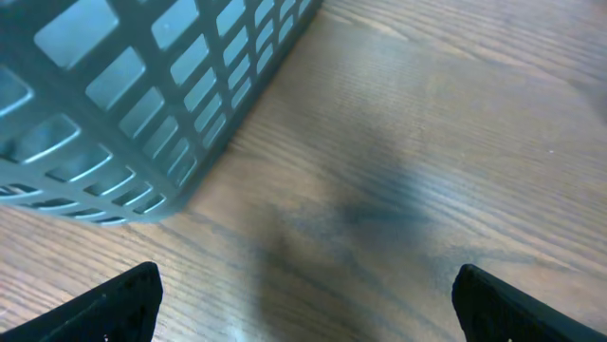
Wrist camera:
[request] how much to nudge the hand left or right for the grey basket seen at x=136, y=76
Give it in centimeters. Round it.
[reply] 7 centimetres left.
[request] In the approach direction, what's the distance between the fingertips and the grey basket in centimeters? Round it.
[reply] 6 centimetres.
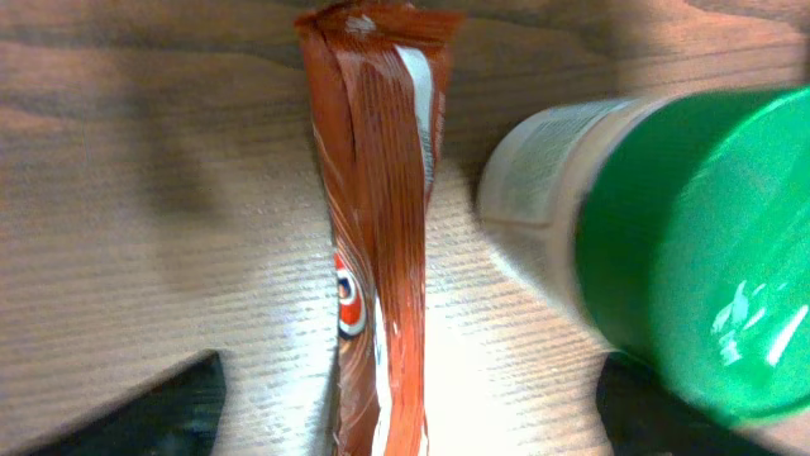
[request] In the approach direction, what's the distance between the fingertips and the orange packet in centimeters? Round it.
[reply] 4 centimetres.
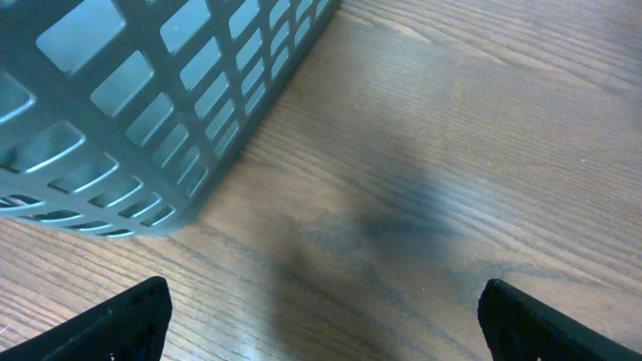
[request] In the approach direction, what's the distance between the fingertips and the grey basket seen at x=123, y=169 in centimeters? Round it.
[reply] 5 centimetres.
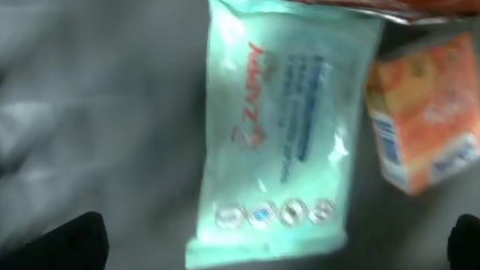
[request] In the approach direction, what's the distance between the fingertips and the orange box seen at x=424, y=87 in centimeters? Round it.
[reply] 9 centimetres.
